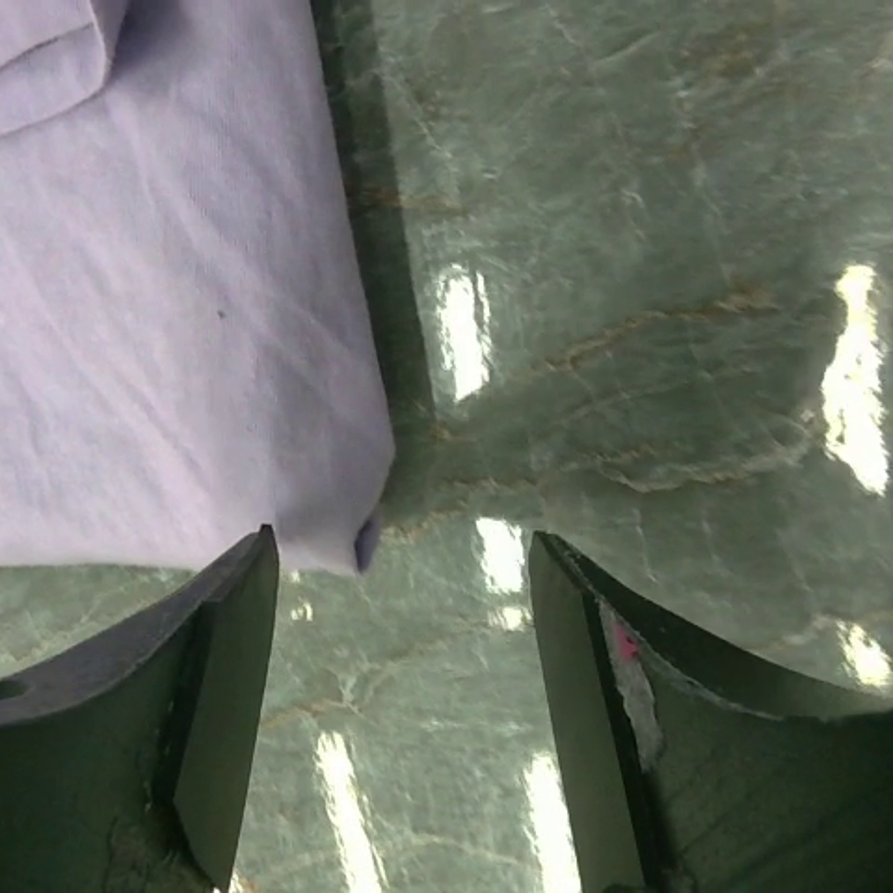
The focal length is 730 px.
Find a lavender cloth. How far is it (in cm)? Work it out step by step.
Location: (101, 354)
Edge pixels: (106, 84), (106, 560)
Size in pixels = 560 - 84 = 476 px
Real size: about 11.1 cm
Depth = focal length * real size / size in pixels = 730 * 11.1 / 476 = 17.0 cm
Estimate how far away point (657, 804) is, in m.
0.075
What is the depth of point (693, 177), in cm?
13.2
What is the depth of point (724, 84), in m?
0.126
